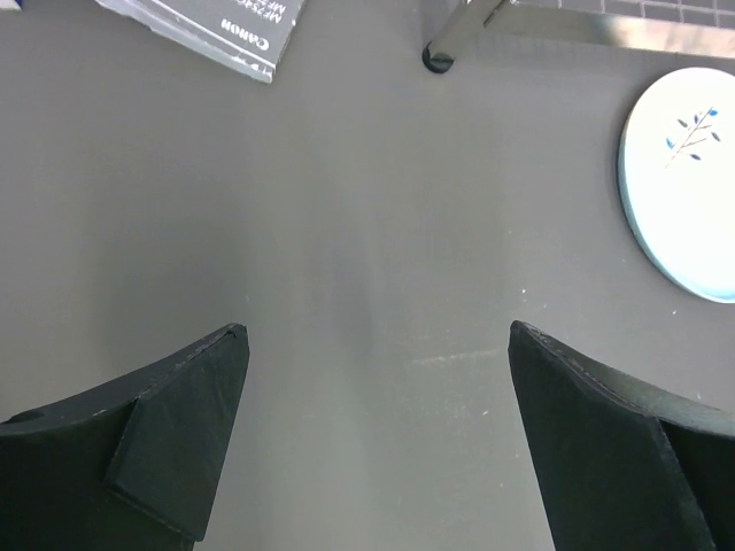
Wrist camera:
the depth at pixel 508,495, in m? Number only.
0.313
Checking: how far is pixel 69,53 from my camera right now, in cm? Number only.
26.0
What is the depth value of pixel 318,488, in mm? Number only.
277
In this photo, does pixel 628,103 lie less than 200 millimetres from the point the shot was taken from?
No
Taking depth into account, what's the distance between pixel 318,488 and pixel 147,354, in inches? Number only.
5.2
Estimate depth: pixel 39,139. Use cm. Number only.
25.1
